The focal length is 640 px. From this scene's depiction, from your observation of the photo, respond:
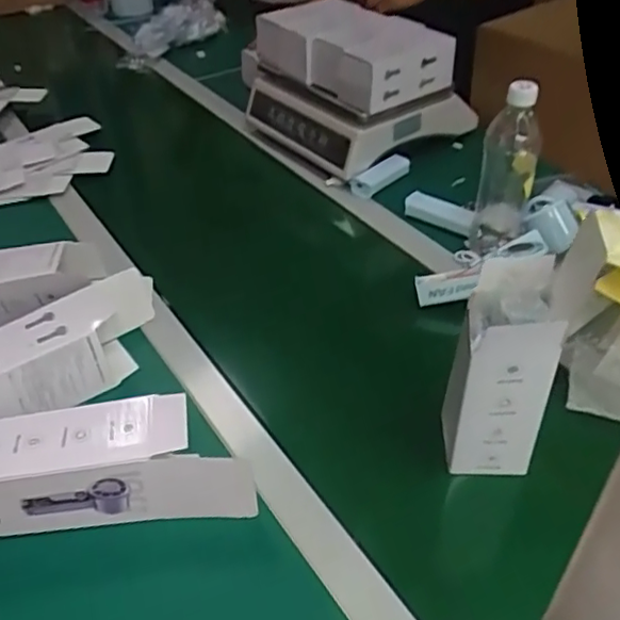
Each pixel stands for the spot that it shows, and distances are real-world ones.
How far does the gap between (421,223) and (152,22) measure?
1.087 metres

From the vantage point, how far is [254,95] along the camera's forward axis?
1.153 metres

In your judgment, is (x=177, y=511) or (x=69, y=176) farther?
(x=69, y=176)

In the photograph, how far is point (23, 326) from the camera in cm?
65.9

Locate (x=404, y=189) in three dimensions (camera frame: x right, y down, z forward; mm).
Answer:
(149, -190, 1008)

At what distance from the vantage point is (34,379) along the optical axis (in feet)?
2.027

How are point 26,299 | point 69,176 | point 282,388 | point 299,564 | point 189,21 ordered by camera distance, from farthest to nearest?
point 189,21 > point 282,388 > point 69,176 > point 26,299 > point 299,564

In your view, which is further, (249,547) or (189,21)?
(189,21)

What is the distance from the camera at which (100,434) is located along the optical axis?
55.5cm

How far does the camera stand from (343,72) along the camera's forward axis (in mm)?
948

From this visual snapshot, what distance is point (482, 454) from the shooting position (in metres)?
0.575

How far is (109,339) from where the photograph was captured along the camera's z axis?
2.389 ft

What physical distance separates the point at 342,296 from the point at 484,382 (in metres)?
0.792

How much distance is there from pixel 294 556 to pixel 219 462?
0.334ft

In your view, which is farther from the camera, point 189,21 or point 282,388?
point 189,21

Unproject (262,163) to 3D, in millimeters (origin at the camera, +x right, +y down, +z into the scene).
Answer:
(-93, -287, 1252)

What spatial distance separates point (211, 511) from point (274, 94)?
0.753 m

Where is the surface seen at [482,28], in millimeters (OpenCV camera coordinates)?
(290, -474, 1076)

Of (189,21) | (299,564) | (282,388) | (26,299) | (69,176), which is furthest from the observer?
(189,21)

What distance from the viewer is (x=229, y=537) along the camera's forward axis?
554mm

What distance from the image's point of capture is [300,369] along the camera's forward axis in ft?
4.604

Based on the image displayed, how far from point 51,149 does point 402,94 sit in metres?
0.581

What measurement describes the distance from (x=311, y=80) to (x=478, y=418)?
67.9 centimetres
